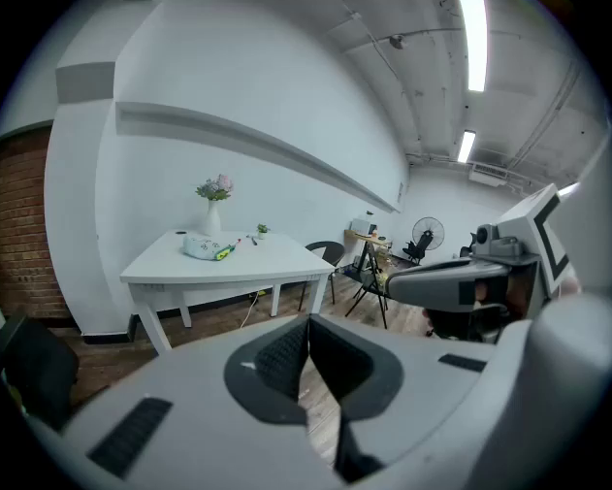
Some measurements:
(1) What's farther from the viewpoint: the surface at x=330, y=308 or the surface at x=218, y=246?
Solution: I think the surface at x=330, y=308.
(2) Estimate depth: the surface at x=269, y=188. Give it in cm.
Solution: Depth: 119.3 centimetres.
(3) Find which of the surface at x=259, y=145 and the surface at x=333, y=268 lies farther from the camera.
Solution: the surface at x=259, y=145
(4) whether the surface at x=271, y=182 is farther from the viewer than the surface at x=241, y=275
Yes or no?
Solution: Yes
